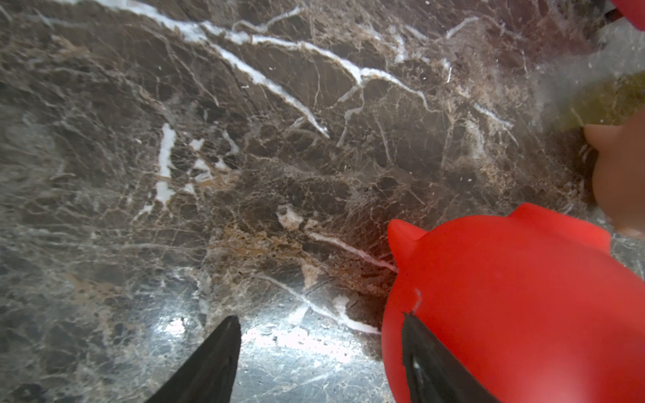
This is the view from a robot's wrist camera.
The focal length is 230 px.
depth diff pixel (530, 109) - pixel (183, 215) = 8.7 cm
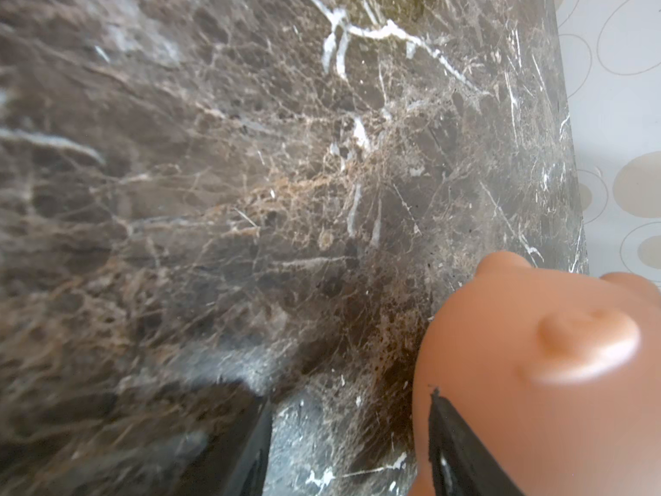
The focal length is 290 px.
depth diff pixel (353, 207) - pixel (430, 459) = 3.9 cm
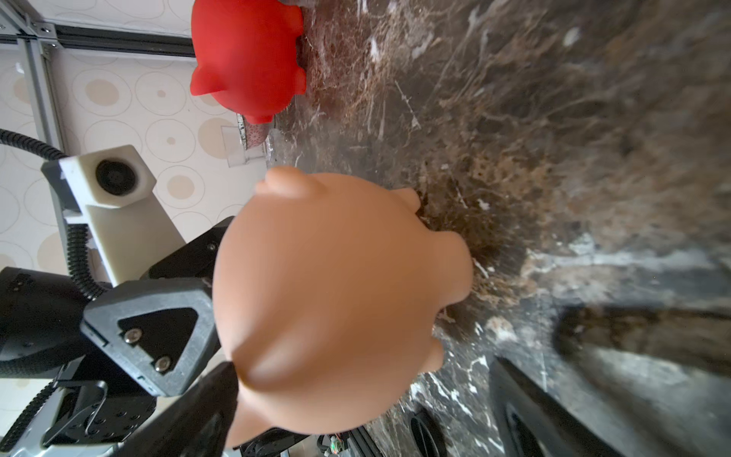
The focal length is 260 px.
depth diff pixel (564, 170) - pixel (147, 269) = -8.6 cm
